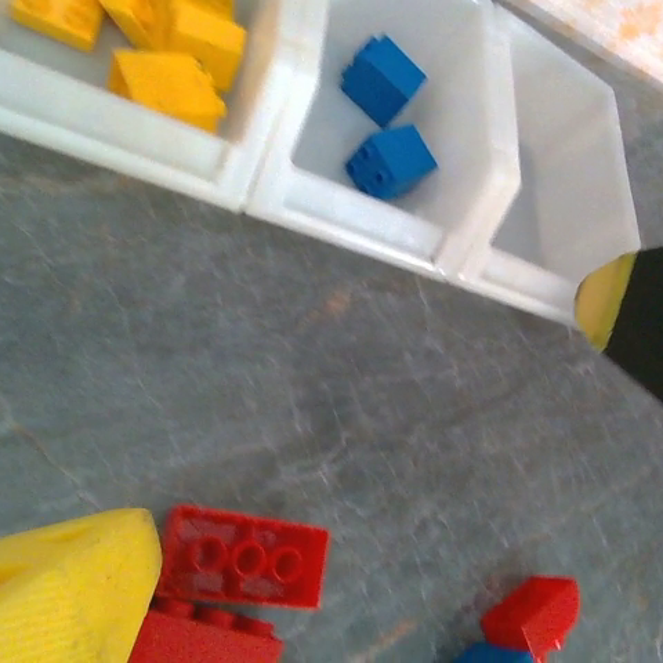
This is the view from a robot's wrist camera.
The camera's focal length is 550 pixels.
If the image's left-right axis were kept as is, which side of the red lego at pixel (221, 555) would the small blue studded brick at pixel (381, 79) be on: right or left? right
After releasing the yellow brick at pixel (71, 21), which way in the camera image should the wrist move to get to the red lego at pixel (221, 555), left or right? right
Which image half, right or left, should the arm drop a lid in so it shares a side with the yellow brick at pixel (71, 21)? left
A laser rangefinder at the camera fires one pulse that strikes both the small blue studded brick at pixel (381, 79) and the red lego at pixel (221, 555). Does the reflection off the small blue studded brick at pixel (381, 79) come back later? yes
